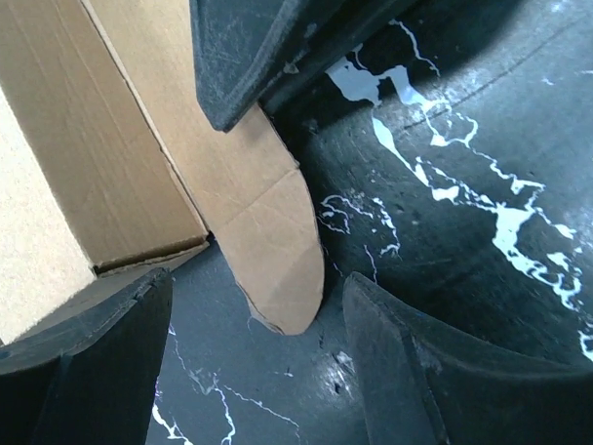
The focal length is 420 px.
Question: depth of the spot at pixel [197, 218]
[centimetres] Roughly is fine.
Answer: Roughly 17 cm.

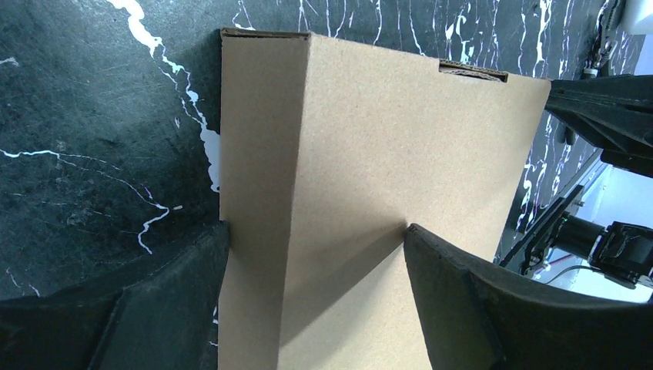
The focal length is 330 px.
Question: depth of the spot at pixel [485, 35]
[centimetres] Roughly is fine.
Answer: Roughly 25 cm.

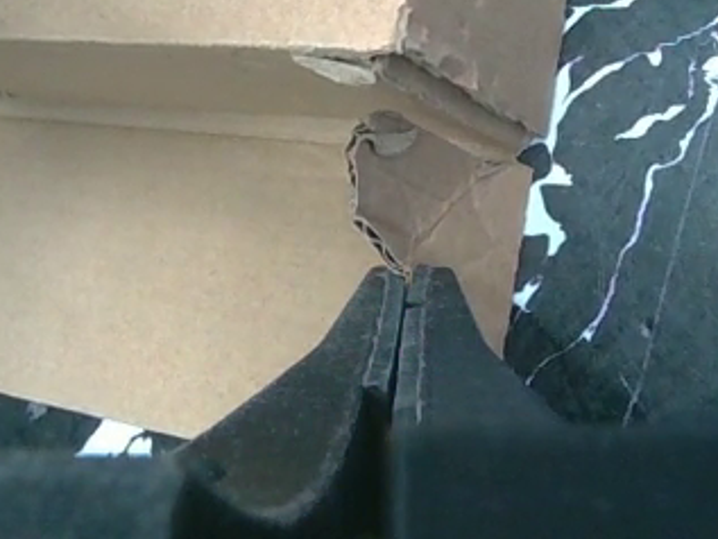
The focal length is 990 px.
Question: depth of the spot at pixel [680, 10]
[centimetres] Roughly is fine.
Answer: Roughly 16 cm.

